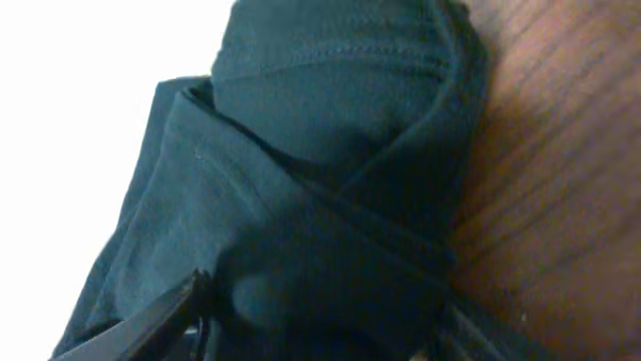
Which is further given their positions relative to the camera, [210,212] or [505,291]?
[210,212]

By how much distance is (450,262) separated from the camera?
0.077 metres

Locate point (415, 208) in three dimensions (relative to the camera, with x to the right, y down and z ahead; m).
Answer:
(0.024, 0.007, 0.080)

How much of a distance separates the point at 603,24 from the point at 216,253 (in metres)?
0.111

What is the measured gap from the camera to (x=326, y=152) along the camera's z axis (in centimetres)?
8.9

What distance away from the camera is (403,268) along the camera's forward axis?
7.7 cm

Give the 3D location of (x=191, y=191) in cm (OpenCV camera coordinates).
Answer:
(-4.4, 0.4, 11.2)

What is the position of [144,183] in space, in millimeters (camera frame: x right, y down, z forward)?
(-72, 2, 135)

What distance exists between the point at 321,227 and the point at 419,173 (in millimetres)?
28

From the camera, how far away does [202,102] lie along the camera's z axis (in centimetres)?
12.0

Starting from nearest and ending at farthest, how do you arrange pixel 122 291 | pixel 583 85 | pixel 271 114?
pixel 583 85
pixel 271 114
pixel 122 291

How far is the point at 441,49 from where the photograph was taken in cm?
7.5

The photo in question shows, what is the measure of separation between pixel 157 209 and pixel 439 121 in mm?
103

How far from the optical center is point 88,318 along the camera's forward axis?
0.126 metres

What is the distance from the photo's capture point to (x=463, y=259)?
0.082 metres

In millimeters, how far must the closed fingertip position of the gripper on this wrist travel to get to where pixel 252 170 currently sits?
42

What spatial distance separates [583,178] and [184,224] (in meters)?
0.112

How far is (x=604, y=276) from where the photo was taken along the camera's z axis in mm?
64

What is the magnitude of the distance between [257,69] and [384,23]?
0.129 feet

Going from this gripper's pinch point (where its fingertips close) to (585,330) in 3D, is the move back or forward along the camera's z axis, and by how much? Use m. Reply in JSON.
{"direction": "back", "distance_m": 0.030}

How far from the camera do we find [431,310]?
0.254ft

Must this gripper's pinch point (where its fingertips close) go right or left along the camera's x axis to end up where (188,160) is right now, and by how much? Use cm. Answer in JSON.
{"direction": "left", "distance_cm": 4.6}

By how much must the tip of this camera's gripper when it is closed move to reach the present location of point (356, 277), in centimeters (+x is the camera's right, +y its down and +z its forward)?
(0.9, -1.1, -1.6)

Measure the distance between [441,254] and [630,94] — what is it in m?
0.051

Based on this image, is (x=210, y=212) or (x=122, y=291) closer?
(x=210, y=212)

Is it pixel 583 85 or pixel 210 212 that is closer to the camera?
pixel 583 85

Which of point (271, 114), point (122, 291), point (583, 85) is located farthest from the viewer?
point (122, 291)
